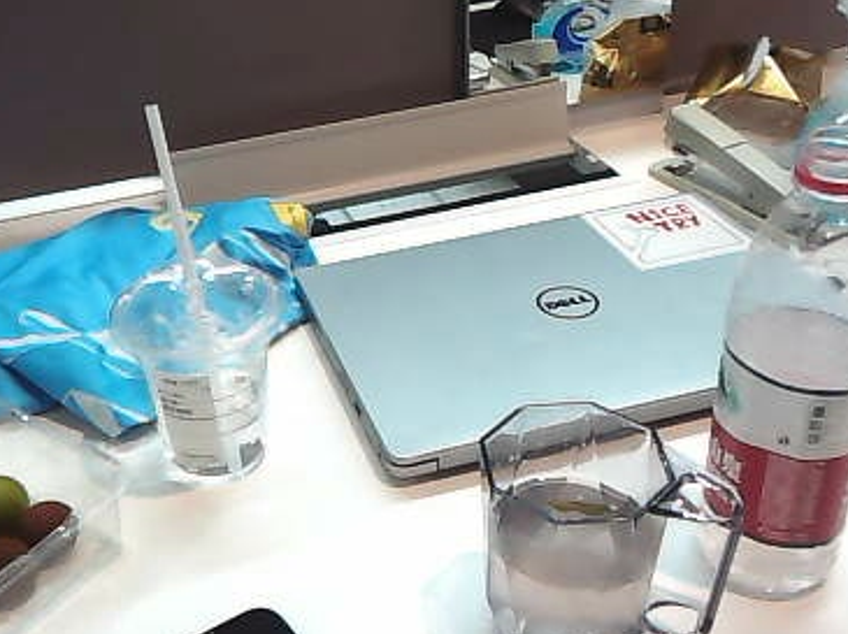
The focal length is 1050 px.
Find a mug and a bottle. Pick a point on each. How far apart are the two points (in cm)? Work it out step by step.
Mug: pixel (586, 495), depth ≈ 49.1 cm
Bottle: pixel (809, 328), depth ≈ 43.4 cm
Difference across the image ≈ 11.0 cm
Depth difference = 49.1 − 43.4 = 5.7 cm
Straight-line distance = √(difference across the image² + depth difference²) = √(11.0² + 5.7²) = 12.4 cm
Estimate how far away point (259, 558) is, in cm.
55.4
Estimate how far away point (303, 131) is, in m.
0.906
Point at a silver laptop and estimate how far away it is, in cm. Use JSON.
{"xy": [598, 305], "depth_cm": 69.6}
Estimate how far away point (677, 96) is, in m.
1.020
